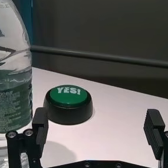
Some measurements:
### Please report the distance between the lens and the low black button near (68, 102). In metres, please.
0.377 metres

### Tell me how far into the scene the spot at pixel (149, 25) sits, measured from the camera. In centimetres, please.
83.9 centimetres

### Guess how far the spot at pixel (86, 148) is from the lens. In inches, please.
13.2 inches

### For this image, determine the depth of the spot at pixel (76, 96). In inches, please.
15.5 inches

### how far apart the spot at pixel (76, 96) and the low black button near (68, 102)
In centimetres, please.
2.2 centimetres

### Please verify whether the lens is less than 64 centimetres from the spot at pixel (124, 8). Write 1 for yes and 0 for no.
0

